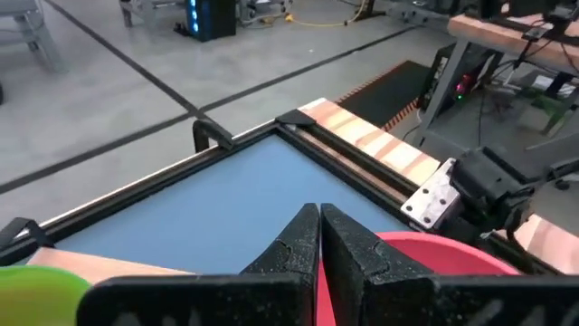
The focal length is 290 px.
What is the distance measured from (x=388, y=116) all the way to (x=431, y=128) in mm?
412

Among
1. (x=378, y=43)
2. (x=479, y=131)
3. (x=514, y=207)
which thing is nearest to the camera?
(x=514, y=207)

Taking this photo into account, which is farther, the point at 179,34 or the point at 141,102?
the point at 179,34

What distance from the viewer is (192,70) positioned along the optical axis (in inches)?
96.93

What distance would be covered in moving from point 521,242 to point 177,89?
7.373ft

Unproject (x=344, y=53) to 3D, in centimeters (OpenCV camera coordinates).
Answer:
(54.3, -116.2, 303.7)

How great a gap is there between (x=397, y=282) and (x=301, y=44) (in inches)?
132.36

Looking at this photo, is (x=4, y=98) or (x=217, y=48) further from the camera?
(x=217, y=48)

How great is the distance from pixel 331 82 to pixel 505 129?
128.8 cm

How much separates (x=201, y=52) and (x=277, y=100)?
1.11 m

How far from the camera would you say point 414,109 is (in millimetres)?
2188

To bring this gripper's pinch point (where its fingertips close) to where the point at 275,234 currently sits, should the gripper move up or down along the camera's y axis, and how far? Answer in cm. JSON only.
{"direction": "down", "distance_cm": 7.8}

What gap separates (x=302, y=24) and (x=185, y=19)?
4.656 feet

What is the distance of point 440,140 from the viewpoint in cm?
165.0

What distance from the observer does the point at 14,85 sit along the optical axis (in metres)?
2.06

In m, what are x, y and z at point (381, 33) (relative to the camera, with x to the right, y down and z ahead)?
(1.119, -1.662, 3.651)

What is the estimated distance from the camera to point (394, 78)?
101.69 inches

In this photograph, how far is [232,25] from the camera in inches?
121.62

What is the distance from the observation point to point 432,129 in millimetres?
1692

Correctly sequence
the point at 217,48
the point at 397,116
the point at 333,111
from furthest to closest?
the point at 217,48 → the point at 397,116 → the point at 333,111

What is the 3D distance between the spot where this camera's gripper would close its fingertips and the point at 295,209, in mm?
348

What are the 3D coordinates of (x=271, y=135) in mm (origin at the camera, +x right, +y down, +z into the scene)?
(-40, -60, 585)

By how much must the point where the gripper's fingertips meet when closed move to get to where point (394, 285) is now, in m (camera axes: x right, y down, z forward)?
(0.007, 0.000, -0.062)

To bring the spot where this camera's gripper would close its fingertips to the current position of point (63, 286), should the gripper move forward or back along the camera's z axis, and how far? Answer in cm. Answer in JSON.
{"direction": "forward", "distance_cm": 3.6}

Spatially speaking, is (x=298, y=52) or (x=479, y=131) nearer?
(x=479, y=131)

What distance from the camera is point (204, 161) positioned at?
1.635ft

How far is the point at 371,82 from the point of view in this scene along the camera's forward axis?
247.0cm
